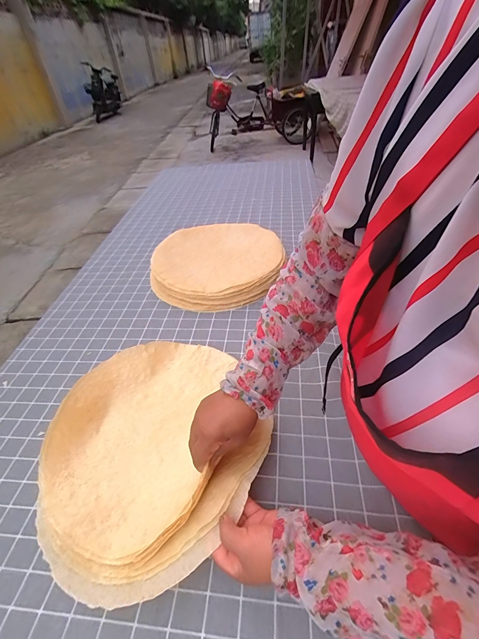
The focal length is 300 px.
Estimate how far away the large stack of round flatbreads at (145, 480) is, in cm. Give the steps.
Endpoints: (150, 342), (150, 599)
Physical span: about 41.1 cm
Span in pixels = 599 - 342 = 257 px
Distance from the camera = focal length * physical span / span in pixels = 300 * 41.1 / 257 = 48.0 cm
